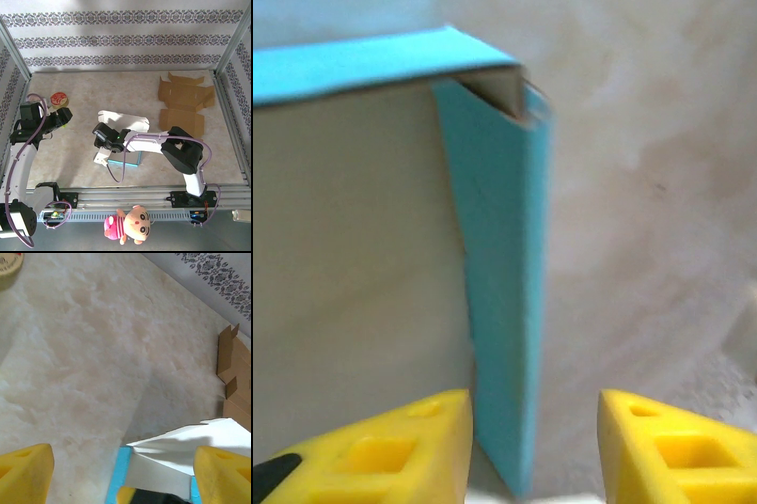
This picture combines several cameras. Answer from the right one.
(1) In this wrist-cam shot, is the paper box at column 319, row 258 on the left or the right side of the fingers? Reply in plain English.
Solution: Left, I think.
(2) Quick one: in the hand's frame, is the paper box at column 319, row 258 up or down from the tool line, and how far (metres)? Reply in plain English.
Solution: I'd say 0.037 m up.
